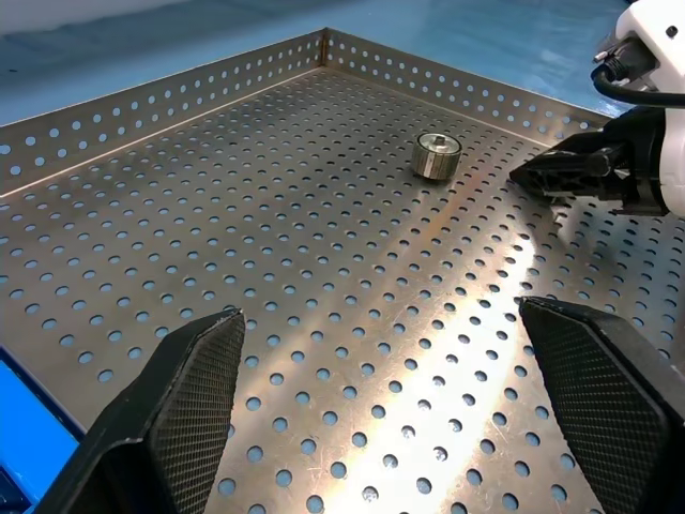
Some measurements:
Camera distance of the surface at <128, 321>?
Its depth is about 8.3in.
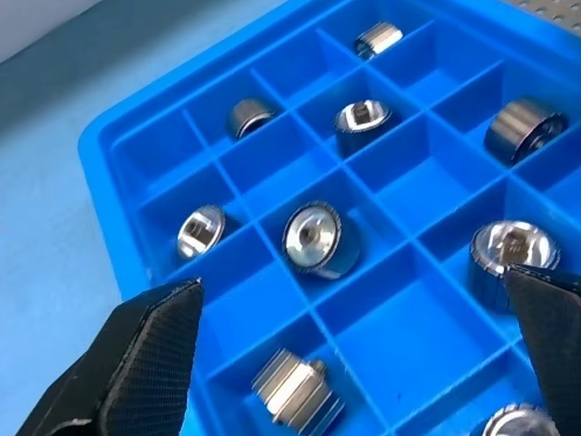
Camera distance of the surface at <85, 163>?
Its depth is about 10.5in.
